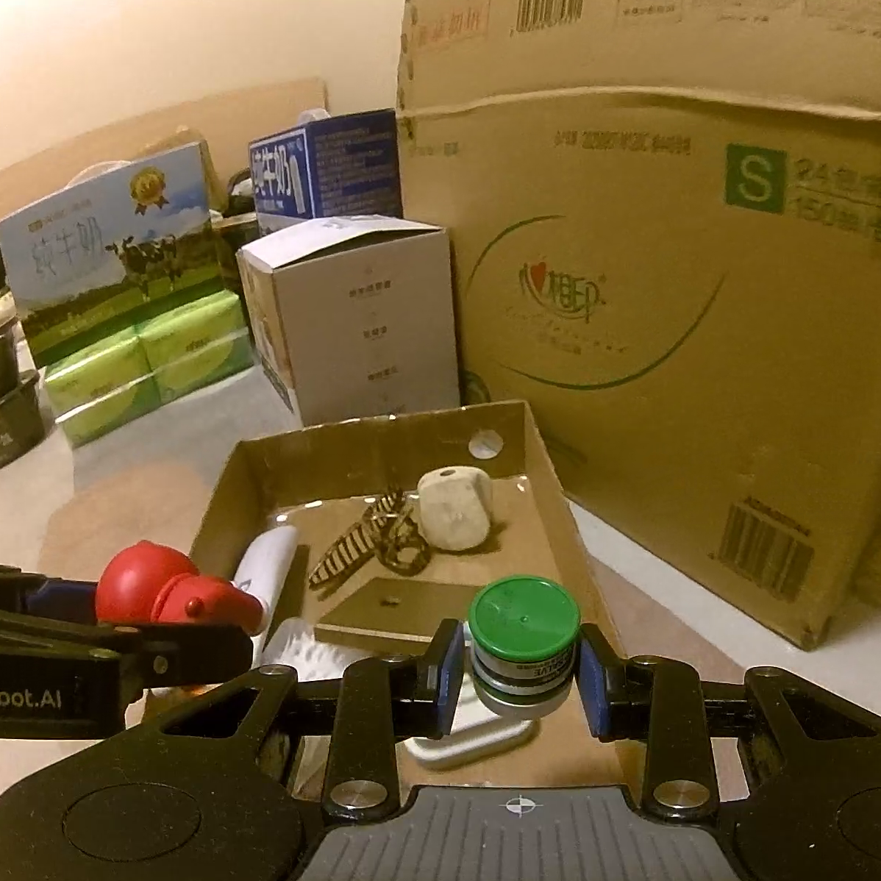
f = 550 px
<question>If this photo were placed immediately to the right of another photo, would the wooden board @ (x=228, y=119) be closer to the join than to this photo's outer edge?</question>
<answer>Yes.</answer>
<question>Which side, right or left, should the arm veer to deliberately nudge the wooden board @ (x=228, y=119)?</question>
<answer>Left.</answer>
